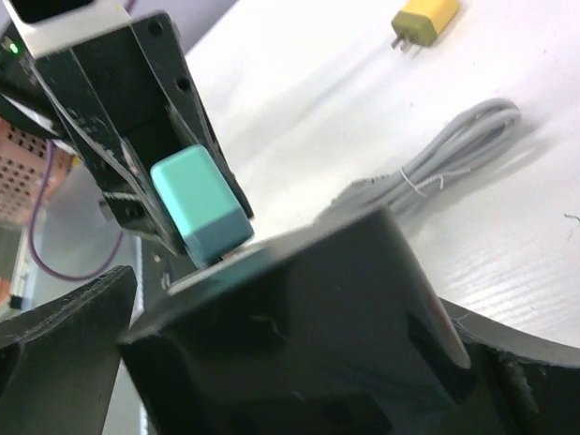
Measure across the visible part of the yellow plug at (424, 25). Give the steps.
Physical span ≈ 5.0 cm
Edges: (392, 25), (447, 25)
Apparent span = 447 − 392 = 55 px
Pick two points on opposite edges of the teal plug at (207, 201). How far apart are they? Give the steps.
Physical span ≈ 2.6 cm
Edges: (173, 219), (230, 190)
Apparent span = √((230 − 173)² + (219 − 190)²) = 64 px
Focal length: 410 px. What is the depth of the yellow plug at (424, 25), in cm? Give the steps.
Distance = focal length × physical span / apparent span = 410 × 5.0 / 55 = 37.3 cm
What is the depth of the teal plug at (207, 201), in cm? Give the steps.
Distance = focal length × physical span / apparent span = 410 × 2.6 / 64 = 16.7 cm
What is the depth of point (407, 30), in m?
0.387
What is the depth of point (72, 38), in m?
0.204
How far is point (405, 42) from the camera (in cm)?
40.3
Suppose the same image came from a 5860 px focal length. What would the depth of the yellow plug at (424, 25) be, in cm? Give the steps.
Distance = focal length × physical span / apparent span = 5860 × 5.0 / 55 = 532.7 cm
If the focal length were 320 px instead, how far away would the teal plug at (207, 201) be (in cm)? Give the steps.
Distance = focal length × physical span / apparent span = 320 × 2.6 / 64 = 13.0 cm
